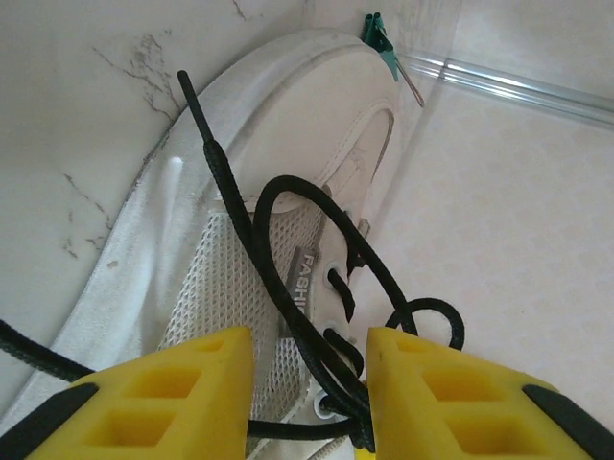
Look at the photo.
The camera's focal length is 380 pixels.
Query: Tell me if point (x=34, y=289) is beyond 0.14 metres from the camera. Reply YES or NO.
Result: NO
